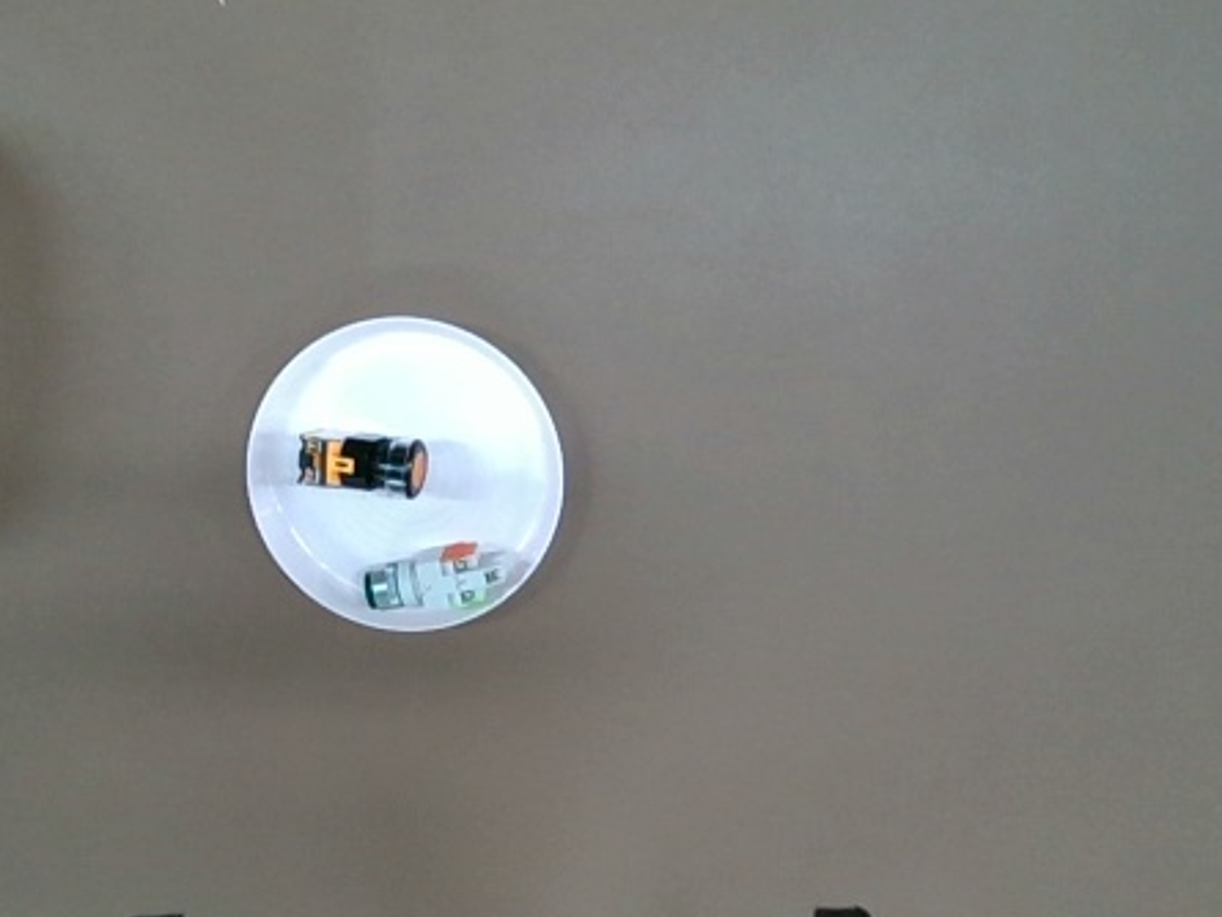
What's the depth to the white plate?
Answer: 61.2 cm
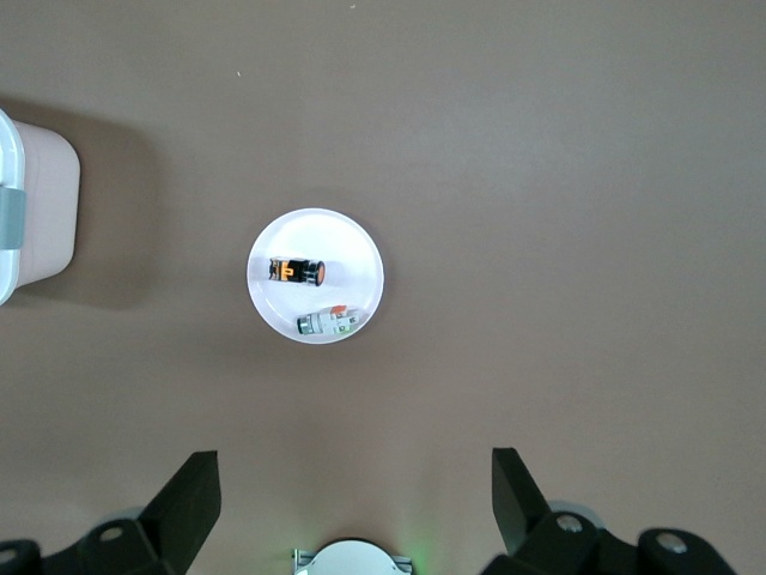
What's the depth to the white plate?
Answer: 62.0 cm
